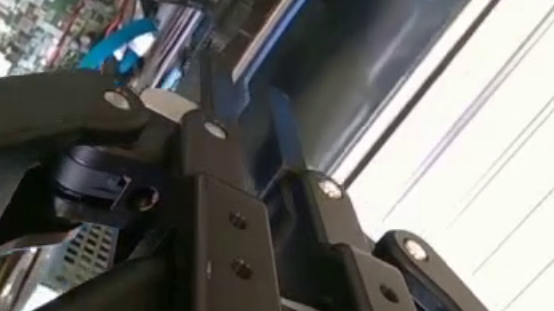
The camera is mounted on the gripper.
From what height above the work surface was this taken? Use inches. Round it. 14 in.
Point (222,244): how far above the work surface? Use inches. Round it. 11 in.
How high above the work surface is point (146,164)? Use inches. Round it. 10 in.
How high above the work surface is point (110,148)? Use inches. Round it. 10 in.
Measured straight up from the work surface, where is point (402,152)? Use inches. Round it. 0 in.
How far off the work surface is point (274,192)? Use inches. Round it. 10 in.
